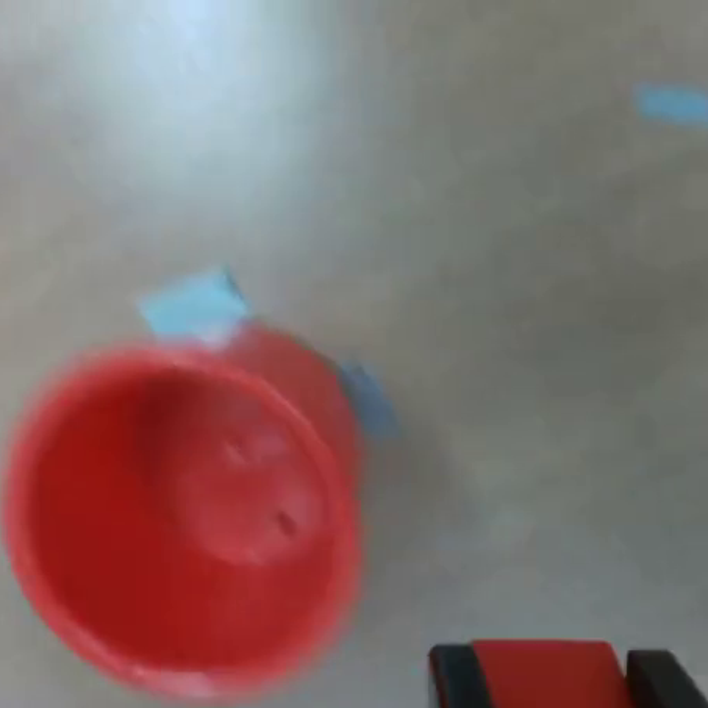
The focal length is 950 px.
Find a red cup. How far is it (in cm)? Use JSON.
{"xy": [178, 514], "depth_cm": 32.1}
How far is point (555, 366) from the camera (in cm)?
29.9
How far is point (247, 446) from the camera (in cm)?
31.5
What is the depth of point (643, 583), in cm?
31.2
